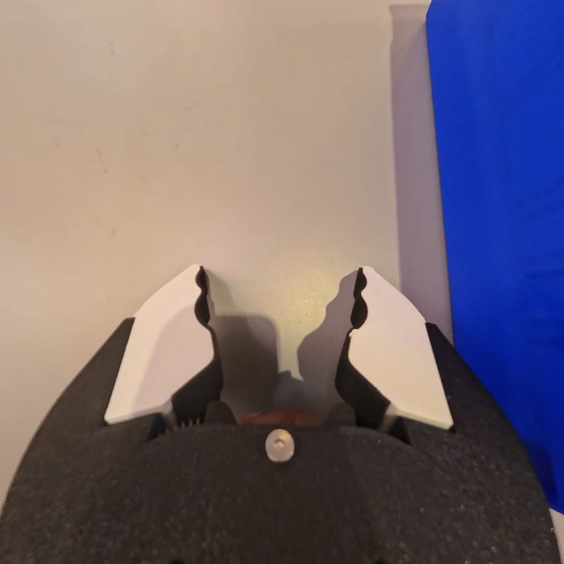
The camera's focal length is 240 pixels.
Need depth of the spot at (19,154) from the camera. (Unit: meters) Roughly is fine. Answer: 0.15 m
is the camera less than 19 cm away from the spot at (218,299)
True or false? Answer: True
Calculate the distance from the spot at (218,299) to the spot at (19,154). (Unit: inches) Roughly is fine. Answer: 6 in
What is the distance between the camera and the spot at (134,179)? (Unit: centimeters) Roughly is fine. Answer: 15 cm
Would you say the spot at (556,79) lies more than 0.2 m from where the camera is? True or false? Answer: False
